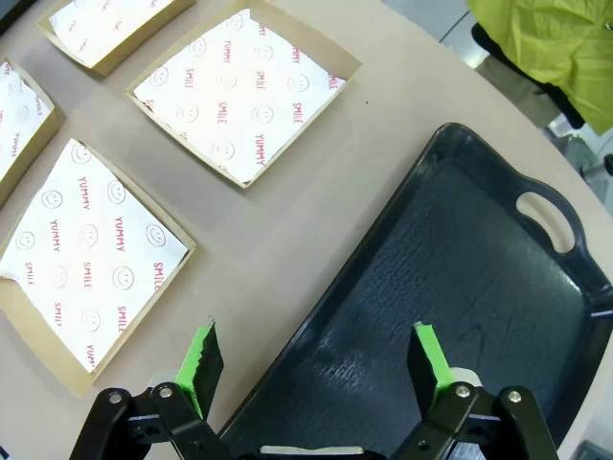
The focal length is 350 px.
[request] How distant is the spot at (272,318) from the spot at (159,135), in cm?
[reply] 17.0 cm
[request] How far is the spot at (16,131) from where the picture was taken, in cm?
[reply] 23.7 cm
[request] what depth is the spot at (121,149) at
Use cm.
[reply] 25.0 cm
[request] What's the camera depth reading for the spot at (206,210), in cm?
[reply] 25.2 cm
[request] What depth would a depth sensor at the camera report for the spot at (159,135), in cm?
[reply] 25.6 cm
[request] Depth to the spot at (126,302), please. Use cm.
[reply] 23.2 cm
[request] depth from camera for the spot at (272,318)
Use cm.
[reply] 24.5 cm
